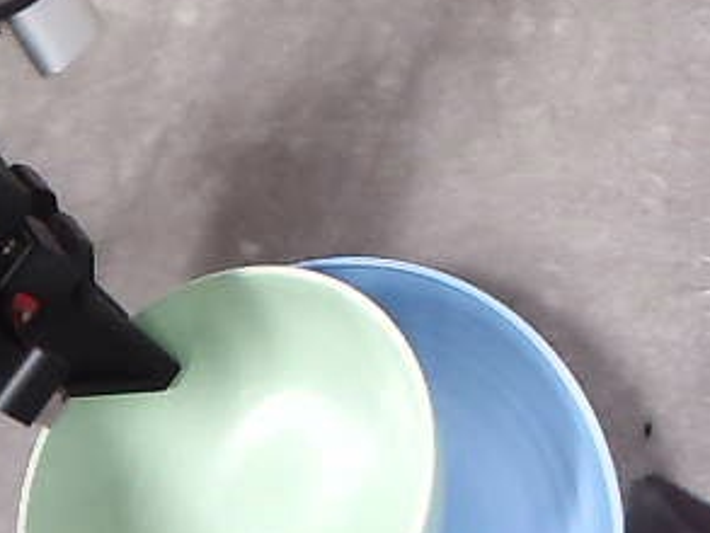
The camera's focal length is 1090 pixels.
### Give the 3D distance separating the spot at pixel [657, 32] and the spot at pixel [180, 219].
[A] 19.9 cm
[B] 12.6 cm
[C] 31.4 cm
[D] 49.7 cm
A

### Estimate the distance from the camera to the bowl at [243, 500].
[A] 64.2 cm
[B] 35.6 cm
B

### the spot at pixel [1, 359] or the spot at pixel [289, 95] nearer to camera
[A] the spot at pixel [289, 95]
[B] the spot at pixel [1, 359]
B

